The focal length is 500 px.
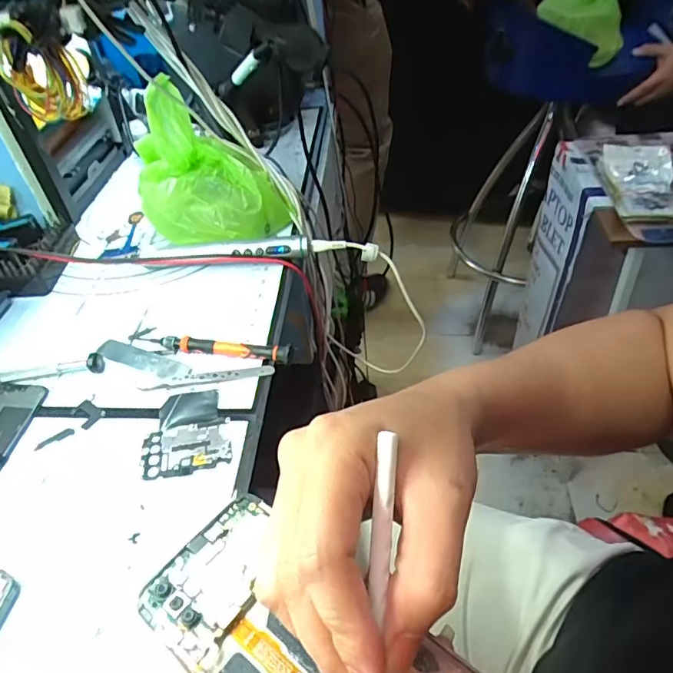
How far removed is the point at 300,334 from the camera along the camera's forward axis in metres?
0.668

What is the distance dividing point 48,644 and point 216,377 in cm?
19.9

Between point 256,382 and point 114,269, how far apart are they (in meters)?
0.230

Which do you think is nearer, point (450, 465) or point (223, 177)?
point (450, 465)

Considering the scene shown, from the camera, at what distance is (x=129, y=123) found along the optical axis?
712 millimetres

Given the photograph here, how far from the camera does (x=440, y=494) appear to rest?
0.190 meters

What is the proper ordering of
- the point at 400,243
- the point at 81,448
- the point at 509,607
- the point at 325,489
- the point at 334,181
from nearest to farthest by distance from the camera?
1. the point at 325,489
2. the point at 81,448
3. the point at 509,607
4. the point at 334,181
5. the point at 400,243

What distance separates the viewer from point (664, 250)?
25.16 inches

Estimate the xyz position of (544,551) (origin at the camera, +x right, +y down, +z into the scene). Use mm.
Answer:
(197, 205, 477)

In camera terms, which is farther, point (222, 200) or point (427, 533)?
point (222, 200)

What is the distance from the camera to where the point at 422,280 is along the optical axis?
1.665 meters

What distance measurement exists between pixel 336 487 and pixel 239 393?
22.9 cm

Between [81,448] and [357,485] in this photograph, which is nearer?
[357,485]

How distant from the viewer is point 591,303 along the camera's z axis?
115.4cm

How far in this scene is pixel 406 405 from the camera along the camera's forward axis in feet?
0.721

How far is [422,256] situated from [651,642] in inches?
57.26

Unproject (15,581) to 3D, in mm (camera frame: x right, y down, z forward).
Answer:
(-193, 147, 302)

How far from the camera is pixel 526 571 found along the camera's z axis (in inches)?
18.28

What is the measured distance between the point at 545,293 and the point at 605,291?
26.3 cm

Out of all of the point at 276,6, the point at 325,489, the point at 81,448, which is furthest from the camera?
the point at 276,6

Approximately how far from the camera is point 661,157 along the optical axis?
0.722 m

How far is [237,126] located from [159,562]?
42.4 centimetres

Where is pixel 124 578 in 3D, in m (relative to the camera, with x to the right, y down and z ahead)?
(-0.129, 0.147, 0.305)
